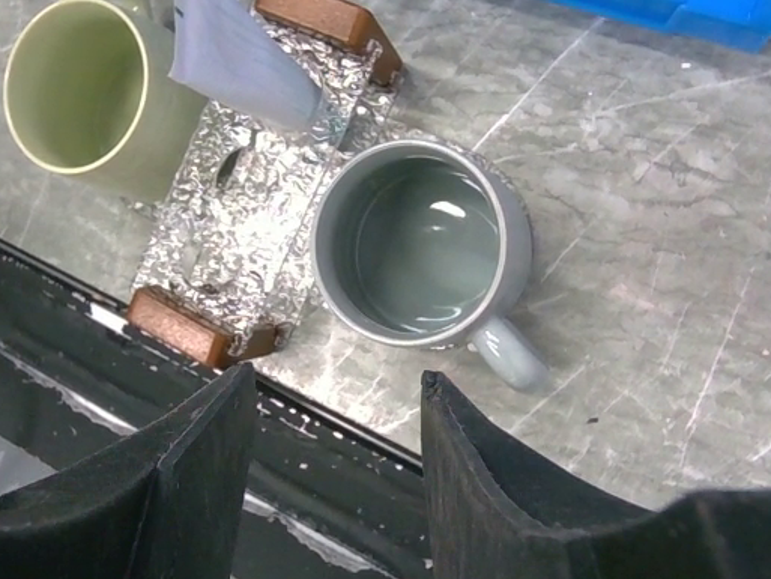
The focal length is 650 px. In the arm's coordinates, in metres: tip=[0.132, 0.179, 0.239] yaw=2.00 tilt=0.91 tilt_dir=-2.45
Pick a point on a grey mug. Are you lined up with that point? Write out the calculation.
Grey mug: at (420, 232)
Spot straight below the gripper: (448, 340)
Error right in the picture ≈ -0.030 m
Error up in the picture ≈ 0.054 m
Picture right, in the arm's axes = (cos(yaw), sin(yaw)) = (cos(2.00), sin(2.00)) = (-0.416, 0.909)
Picture up, in the arm's axes = (-sin(yaw), cos(yaw)) = (-0.909, -0.416)
Move = error right · picture right + error up · picture up = -0.030 · (-0.416, 0.909) + 0.054 · (-0.909, -0.416) = (-0.037, -0.050) m
Target = tip + move = (0.132, 0.179) + (-0.037, -0.050) = (0.095, 0.129) m
Distance to move = √((-0.037)² + (-0.050)²) = 0.062 m
Lined up (within 0.02 m)? 0.062 ≥ 0.02, so no
